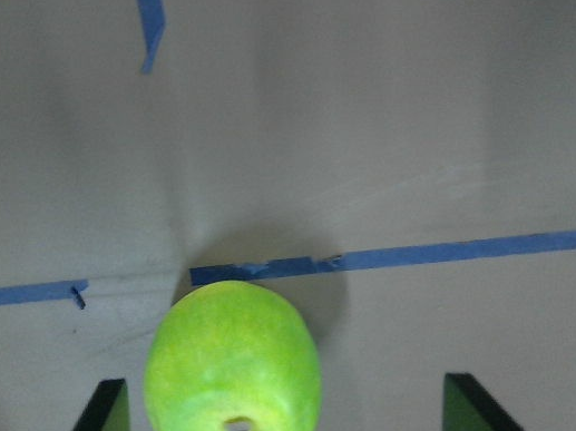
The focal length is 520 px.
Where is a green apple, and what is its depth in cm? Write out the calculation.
Location: (233, 371)
Endpoints: (145, 374), (320, 374)
Size in the image = 320 - 145 = 175 px
True size: about 7.3 cm
Depth = focal length * true size / size in the image = 520 * 7.3 / 175 = 21.7 cm
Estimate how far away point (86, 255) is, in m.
0.250
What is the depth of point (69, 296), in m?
0.258
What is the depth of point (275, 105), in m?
0.220
